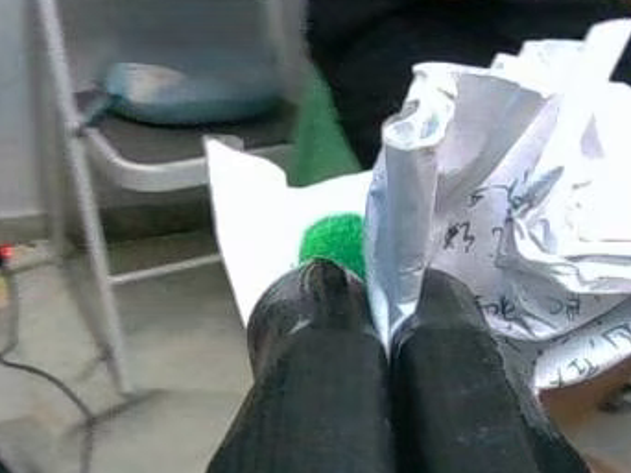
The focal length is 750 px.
When the crumpled paper at (561, 224) and the surface at (303, 390) are compared by distance to the camera, the closer is the surface at (303, 390).
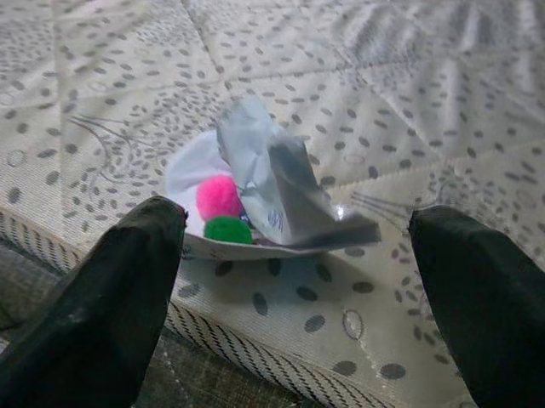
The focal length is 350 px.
When the surface at (357, 21) and the pink pom-pom at (218, 196) are compared by distance to the camera, the closer is the pink pom-pom at (218, 196).
